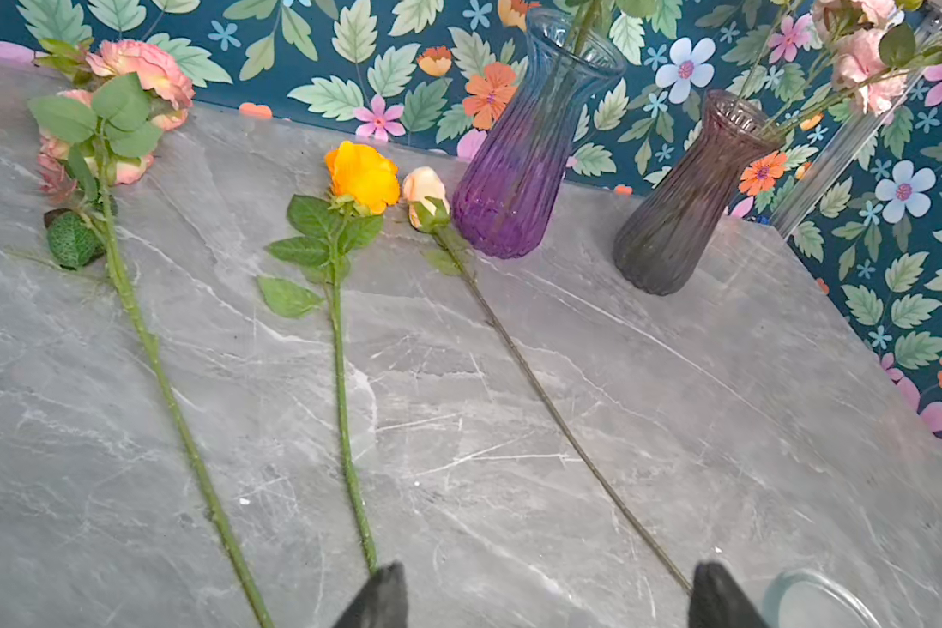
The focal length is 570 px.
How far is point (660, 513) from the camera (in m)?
0.479
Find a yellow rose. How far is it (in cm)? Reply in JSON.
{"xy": [360, 172], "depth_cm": 54.8}
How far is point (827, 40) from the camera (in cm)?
63.3
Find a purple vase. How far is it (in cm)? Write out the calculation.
Pixel: (504, 196)
Edges: (487, 254), (572, 52)
Size in pixels = sqrt((572 - 487)**2 + (254 - 52)**2) = 219 px
True size ~ 21.5 cm
Distance from the camera = focal length * true size / size in pixels = 570 * 21.5 / 219 = 56.0 cm
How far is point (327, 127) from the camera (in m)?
0.677
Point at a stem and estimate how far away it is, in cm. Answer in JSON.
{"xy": [338, 325], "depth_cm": 46.5}
